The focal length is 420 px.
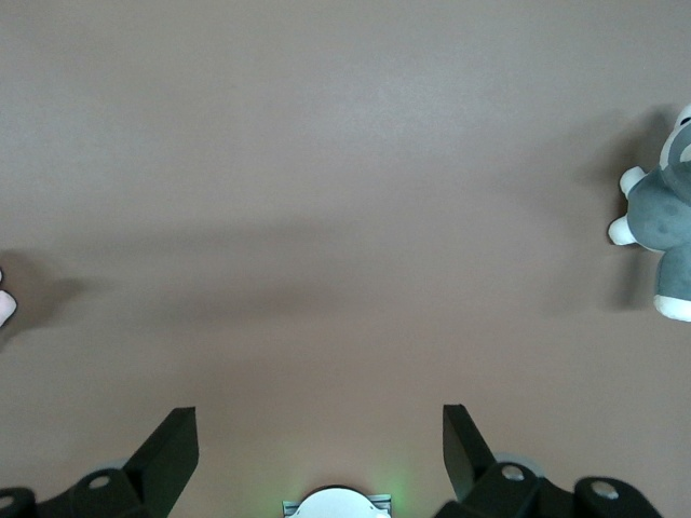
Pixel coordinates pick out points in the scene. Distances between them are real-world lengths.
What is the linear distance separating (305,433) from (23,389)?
0.447 meters

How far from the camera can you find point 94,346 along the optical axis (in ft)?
2.083

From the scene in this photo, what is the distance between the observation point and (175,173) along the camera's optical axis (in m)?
0.579

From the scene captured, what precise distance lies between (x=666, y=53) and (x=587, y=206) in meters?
0.218

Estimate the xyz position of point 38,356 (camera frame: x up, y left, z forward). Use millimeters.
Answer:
(-148, 477, 637)

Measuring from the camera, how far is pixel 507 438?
27.07 inches

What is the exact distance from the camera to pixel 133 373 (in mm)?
647

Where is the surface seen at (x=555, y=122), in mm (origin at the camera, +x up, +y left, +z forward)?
(191, -286, 572)

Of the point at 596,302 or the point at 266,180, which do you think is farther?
the point at 596,302

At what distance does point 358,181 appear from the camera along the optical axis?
0.587 metres

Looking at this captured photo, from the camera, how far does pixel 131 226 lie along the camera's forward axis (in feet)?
1.950

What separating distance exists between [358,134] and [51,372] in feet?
1.949

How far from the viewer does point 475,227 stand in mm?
605

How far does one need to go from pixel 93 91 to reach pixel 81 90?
0.016 m

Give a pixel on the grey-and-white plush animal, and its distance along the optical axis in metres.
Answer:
[664,216], 0.524 metres

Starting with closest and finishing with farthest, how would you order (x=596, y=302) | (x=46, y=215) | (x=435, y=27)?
(x=435, y=27)
(x=46, y=215)
(x=596, y=302)

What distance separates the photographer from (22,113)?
557 millimetres
